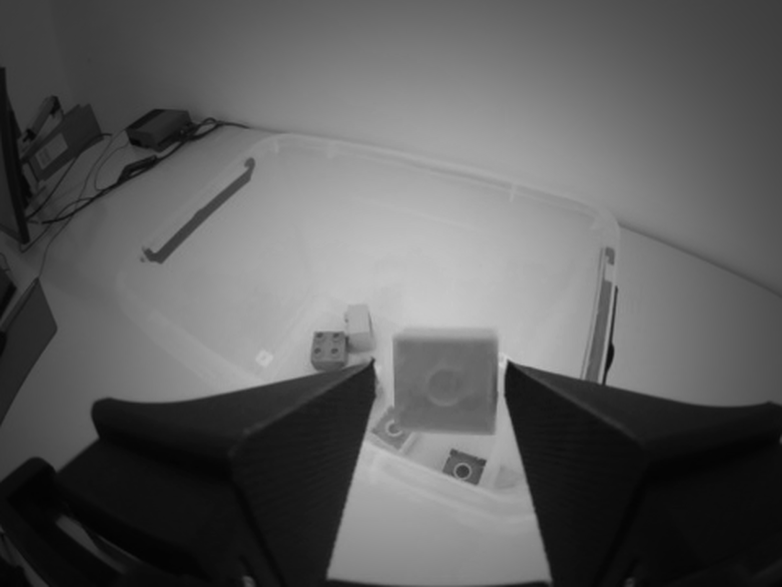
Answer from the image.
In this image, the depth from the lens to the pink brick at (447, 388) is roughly 4.8 in.
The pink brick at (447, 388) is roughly 1.4 in across.
